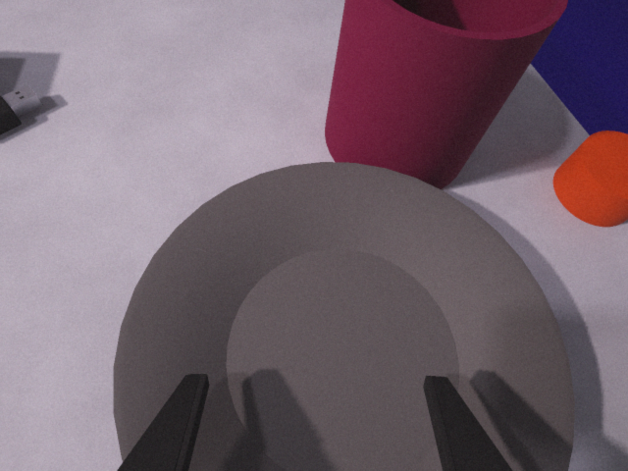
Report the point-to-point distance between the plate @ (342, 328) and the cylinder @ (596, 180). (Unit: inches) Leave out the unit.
4.8
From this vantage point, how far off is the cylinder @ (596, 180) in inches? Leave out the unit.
7.0
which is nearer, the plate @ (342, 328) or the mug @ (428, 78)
mug
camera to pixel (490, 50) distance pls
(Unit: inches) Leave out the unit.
4.9
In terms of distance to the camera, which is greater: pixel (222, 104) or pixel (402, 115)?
pixel (222, 104)
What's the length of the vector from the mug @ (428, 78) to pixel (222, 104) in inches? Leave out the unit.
4.3
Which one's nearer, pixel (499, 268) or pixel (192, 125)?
pixel (499, 268)
